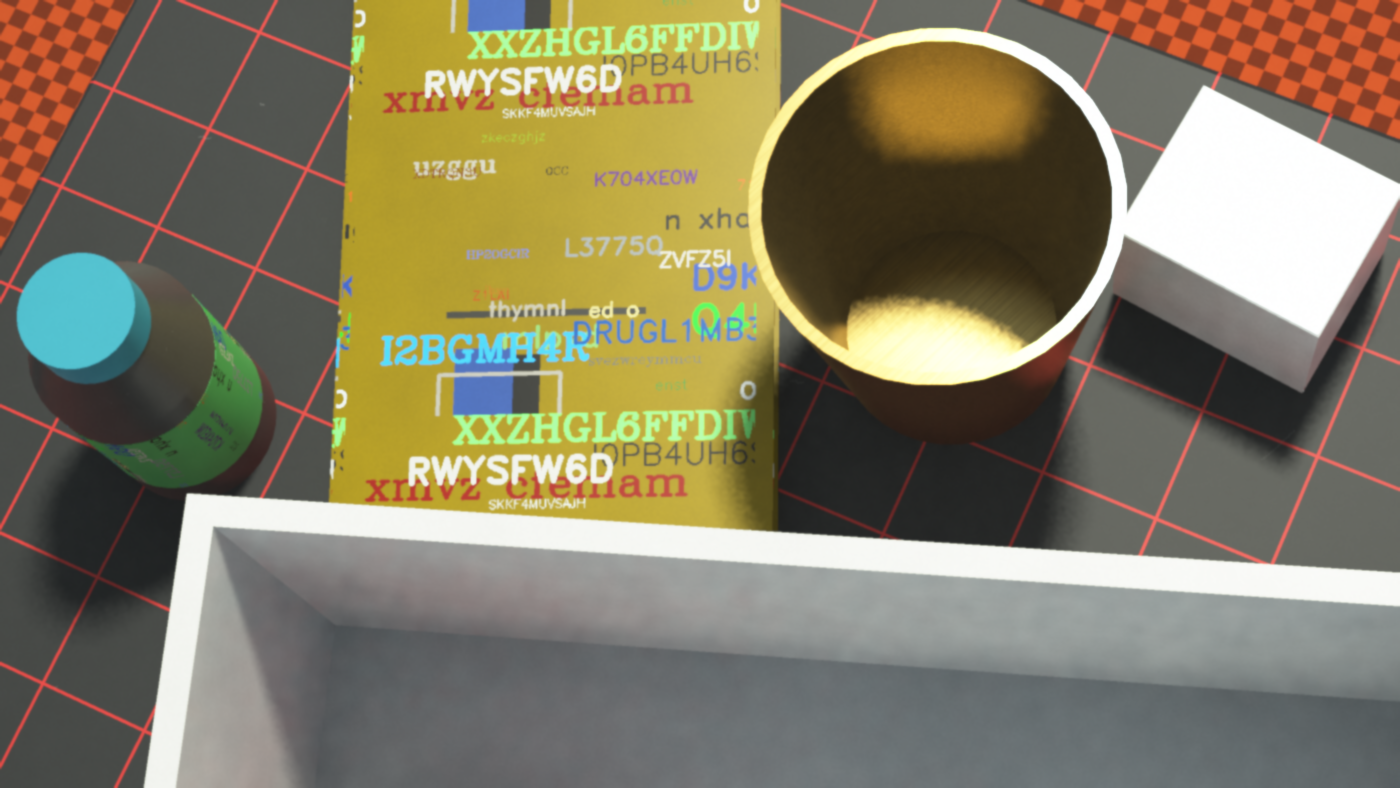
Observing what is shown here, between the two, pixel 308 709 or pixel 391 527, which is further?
pixel 308 709

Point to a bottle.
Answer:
(145, 374)

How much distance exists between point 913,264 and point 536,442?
0.11 metres

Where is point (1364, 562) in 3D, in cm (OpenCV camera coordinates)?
(17.4, 4.4, 74.6)

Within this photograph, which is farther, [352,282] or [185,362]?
[352,282]

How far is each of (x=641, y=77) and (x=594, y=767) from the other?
191 mm

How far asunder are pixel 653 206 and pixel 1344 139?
7.47 inches

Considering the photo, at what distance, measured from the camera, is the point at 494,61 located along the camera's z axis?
2.622 ft

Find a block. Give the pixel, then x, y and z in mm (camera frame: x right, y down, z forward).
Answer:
(1254, 238), at (140, -39, 720)

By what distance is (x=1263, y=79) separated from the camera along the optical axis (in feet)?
5.43

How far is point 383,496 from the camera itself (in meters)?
0.77

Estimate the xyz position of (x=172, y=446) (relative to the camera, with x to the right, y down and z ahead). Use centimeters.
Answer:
(-13.7, 1.4, 74.2)

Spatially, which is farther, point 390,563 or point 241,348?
point 241,348

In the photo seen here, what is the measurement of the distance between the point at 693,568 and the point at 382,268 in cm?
17.4

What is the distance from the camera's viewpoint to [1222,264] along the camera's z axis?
0.72 m

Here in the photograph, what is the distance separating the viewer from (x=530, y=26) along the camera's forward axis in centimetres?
80.1

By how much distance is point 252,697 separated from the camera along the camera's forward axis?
700 mm

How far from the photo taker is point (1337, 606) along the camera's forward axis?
2.064 feet

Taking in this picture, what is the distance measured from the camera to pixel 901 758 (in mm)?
744
